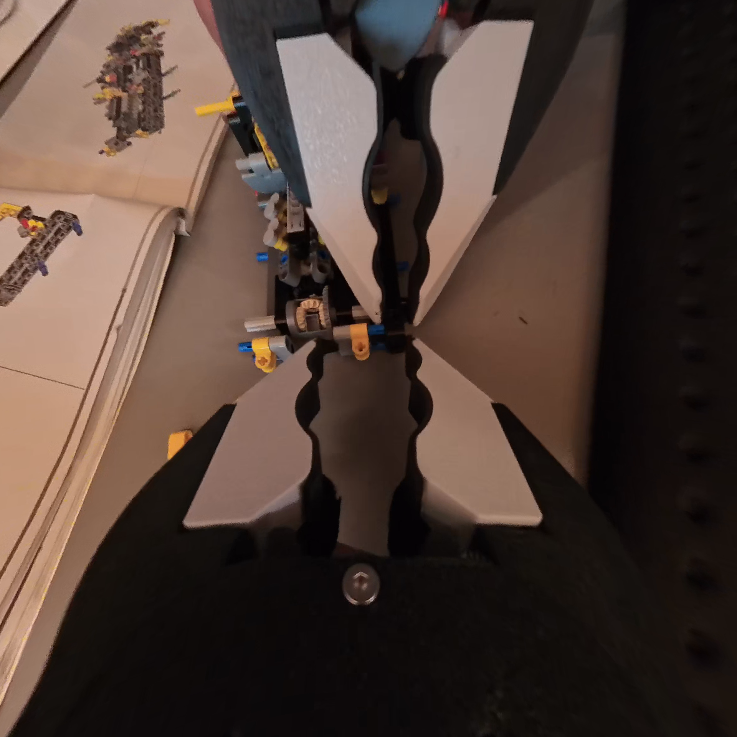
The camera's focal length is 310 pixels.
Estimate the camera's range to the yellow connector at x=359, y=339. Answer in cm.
14.3cm
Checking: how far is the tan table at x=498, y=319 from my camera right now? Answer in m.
0.167m
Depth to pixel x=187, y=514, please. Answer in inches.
2.5in
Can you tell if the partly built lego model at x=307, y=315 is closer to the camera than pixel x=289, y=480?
no
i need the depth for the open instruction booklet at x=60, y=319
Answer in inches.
7.0in
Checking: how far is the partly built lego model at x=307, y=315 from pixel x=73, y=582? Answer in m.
0.166m
